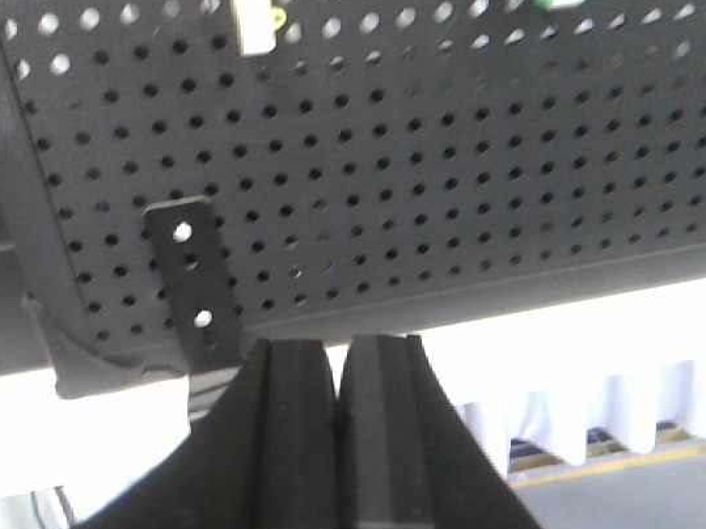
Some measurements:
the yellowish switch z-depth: 25 centimetres.
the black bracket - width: 3 centimetres.
